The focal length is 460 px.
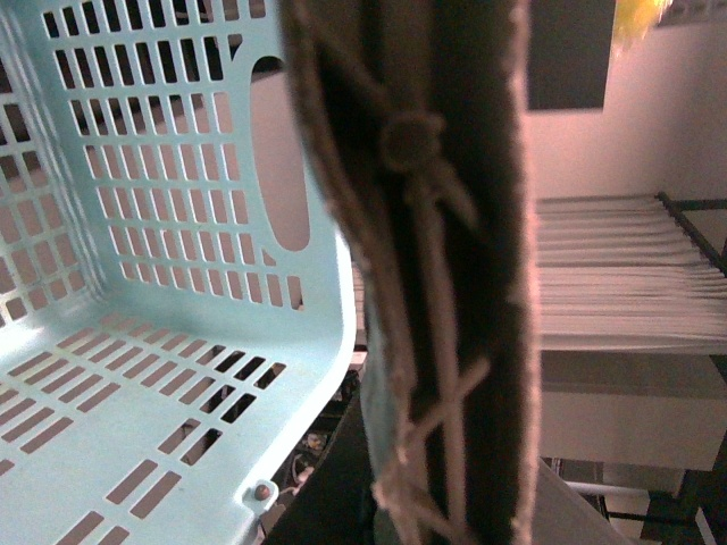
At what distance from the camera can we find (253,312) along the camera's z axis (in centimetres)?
30.7

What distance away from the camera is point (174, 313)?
32.8 cm

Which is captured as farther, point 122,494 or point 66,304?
point 66,304

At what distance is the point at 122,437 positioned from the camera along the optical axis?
0.244 metres

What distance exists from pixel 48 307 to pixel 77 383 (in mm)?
71

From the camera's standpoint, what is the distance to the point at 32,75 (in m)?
0.285

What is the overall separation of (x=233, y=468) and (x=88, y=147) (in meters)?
0.233

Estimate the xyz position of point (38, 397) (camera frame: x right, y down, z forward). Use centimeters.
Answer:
(-19.5, 7.2, 26.9)

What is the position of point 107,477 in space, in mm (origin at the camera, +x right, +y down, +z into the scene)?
(-128, 99, 224)

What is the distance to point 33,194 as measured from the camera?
29.4 centimetres

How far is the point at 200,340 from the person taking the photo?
318mm

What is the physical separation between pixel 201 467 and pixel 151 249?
0.560 feet

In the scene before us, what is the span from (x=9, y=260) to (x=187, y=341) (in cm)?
12.2

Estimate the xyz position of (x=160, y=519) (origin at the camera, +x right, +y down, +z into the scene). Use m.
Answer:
(-0.092, 0.109, 0.204)

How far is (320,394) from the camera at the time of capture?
0.257 metres

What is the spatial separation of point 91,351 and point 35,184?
117 mm

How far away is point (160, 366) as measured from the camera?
0.288 m

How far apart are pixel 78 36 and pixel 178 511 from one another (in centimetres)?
27.3

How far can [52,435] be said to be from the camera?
24.6cm
